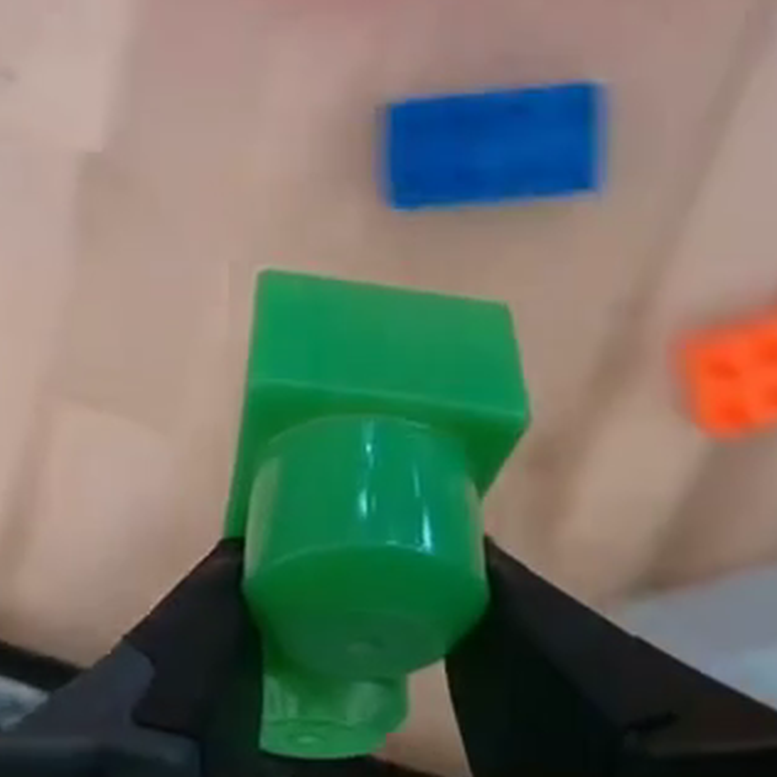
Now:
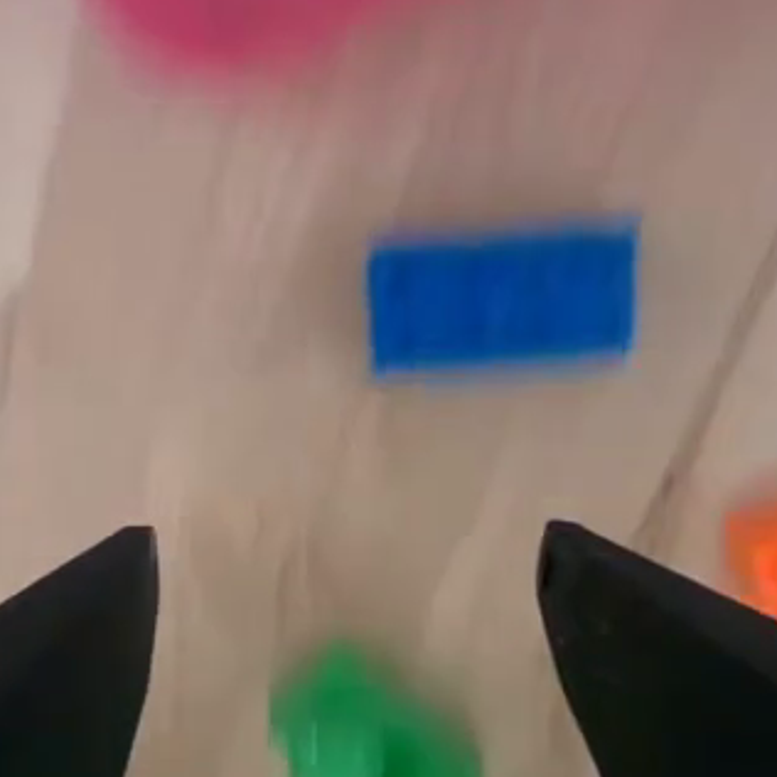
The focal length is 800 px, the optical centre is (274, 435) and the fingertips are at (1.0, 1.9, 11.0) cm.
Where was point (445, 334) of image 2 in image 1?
[449, 173]
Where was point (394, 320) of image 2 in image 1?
[408, 163]
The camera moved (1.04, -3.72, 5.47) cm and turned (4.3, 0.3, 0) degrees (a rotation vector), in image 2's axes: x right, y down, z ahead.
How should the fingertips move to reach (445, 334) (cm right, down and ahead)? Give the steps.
Match in image 1: (449, 173)
Lens distortion: small
Corrected for the turn = (449, 173) rotated by (-4.3, -0.3, 0) degrees = (441, 238)
Disparity in y = 238 − 334 = -96 px
Pixels from centre = 238 − 435 = -197 px
Depth = (focal length × move down − pixels from centre × move ahead) / disparity = (800 × (-3.72) − (-197) × 5.47) / (-96) = (-2976 − (-1077.59)) / (-96) = -1898.41 / (-96) = 19.8 cm
Right of the camera = (x − centre x) × depth / focal length = (445 − 274) × 19.8 / 800 = 4.2 cm
Down from the camera = (y − centre y) × depth / focal length = (334 − 435) × 19.8 / 800 = -2.5 cm
From the fingertips = (right, down, depth) − fingertips = (4.2, -2.5, 19.8) − (1.0, 1.9, 11.0) = (3.2, -4.4, 8.8) cm
Would closing now pinch that exact spot? no
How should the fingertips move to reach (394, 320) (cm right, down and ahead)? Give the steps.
Match in image 1: (408, 163)
Lens distortion: small
Corrected for the turn = (408, 163) rotated by (-4.3, -0.3, 0) degrees = (401, 229)
Disparity in y = 229 − 320 = -91 px
Pixels from centre = 229 − 435 = -206 px
Depth = (focal length × move down − pixels from centre × move ahead) / disparity = (800 × (-3.72) − (-206) × 5.47) / (-91) = (-2976 − (-1126.82)) / (-91) = -1849.18 / (-91) = 20.3 cm
Right of the camera = (x − centre x) × depth / focal length = (394 − 274) × 20.3 / 800 = 3.0 cm
Down from the camera = (y − centre y) × depth / focal length = (320 − 435) × 20.3 / 800 = -2.9 cm
From the fingertips = (right, down, depth) − fingertips = (3.0, -2.9, 20.3) − (1.0, 1.9, 11.0) = (2.0, -4.8, 9.3) cm
Would closing now pinch that exact spot? no
